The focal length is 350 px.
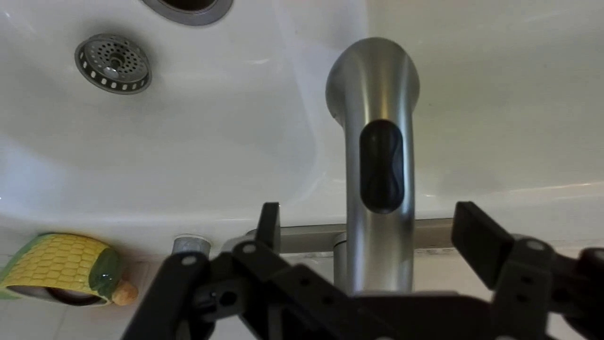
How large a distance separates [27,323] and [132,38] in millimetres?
432

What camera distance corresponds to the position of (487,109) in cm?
36.2

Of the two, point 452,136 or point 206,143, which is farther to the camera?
point 206,143

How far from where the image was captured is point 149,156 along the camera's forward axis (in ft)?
1.39

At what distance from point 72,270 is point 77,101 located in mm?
224

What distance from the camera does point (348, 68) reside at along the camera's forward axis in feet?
0.61

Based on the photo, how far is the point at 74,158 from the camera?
43.0cm

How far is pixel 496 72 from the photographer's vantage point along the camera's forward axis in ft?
1.25

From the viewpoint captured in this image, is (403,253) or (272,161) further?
(272,161)

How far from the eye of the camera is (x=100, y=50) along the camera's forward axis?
420mm

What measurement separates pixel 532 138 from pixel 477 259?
0.26m

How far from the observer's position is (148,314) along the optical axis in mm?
87

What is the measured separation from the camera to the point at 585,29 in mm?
366

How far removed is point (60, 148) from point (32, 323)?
0.875 ft

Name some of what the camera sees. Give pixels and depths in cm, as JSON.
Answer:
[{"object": "yellow corn-shaped holder", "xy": [61, 264], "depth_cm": 39.2}, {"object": "loose strainer", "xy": [113, 63], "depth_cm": 43.0}]

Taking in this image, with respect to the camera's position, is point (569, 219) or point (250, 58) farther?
point (250, 58)

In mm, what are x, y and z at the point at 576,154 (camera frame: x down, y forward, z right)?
(-17, 317, 250)

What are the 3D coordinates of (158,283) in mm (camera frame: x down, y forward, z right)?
(32, 99, -41)
